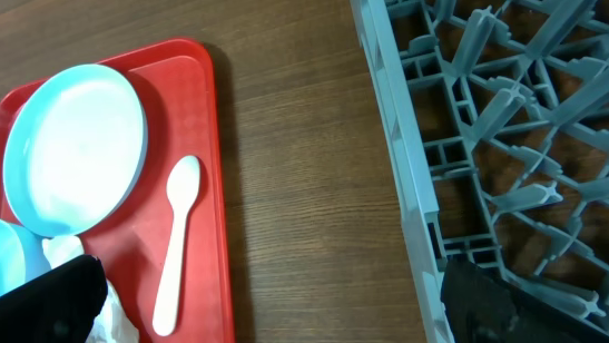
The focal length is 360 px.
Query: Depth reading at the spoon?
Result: 33.5cm
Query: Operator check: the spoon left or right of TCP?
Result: left
